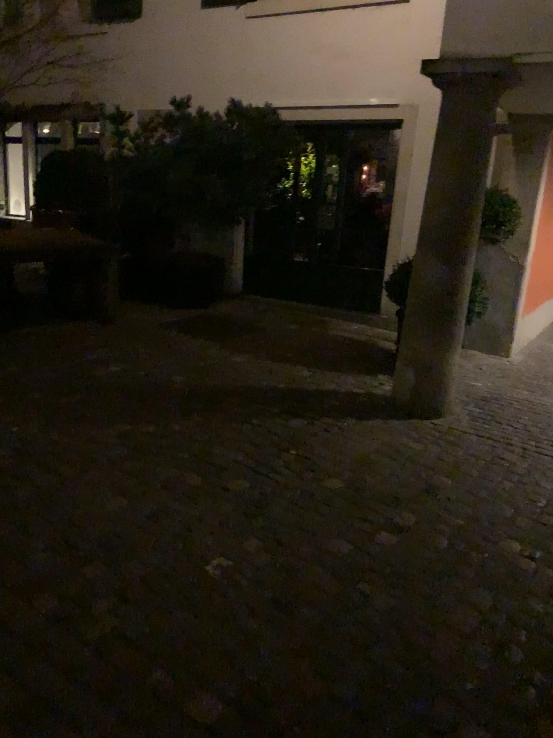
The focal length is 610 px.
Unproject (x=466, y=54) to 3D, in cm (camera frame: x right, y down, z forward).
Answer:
(115, -184, 368)

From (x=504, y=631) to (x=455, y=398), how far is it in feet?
8.26

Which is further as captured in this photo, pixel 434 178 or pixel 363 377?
pixel 363 377

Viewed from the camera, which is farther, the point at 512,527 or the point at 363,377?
the point at 363,377

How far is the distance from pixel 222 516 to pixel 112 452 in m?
0.79

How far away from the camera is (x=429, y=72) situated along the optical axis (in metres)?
3.68

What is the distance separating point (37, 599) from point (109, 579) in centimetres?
25

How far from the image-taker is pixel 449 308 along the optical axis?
13.1 feet

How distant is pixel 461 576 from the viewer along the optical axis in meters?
2.45

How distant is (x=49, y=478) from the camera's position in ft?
9.37

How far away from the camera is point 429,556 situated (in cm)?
256

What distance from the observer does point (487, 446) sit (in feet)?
12.3

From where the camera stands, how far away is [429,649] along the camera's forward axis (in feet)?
6.70

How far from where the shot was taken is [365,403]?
4215 millimetres

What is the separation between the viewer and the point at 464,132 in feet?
12.0

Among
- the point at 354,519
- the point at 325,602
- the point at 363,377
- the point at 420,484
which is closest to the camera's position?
the point at 325,602

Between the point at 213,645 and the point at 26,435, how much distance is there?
1800mm

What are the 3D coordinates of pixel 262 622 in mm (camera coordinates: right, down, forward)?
(-45, 893, 2084)

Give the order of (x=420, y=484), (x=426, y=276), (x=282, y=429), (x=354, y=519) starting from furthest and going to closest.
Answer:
(x=426, y=276)
(x=282, y=429)
(x=420, y=484)
(x=354, y=519)

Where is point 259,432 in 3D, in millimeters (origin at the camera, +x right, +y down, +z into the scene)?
(-96, 423, 3615)

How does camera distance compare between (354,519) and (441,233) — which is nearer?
(354,519)

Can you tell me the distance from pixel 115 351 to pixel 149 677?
3.29 m

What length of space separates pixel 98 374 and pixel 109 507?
69.8 inches
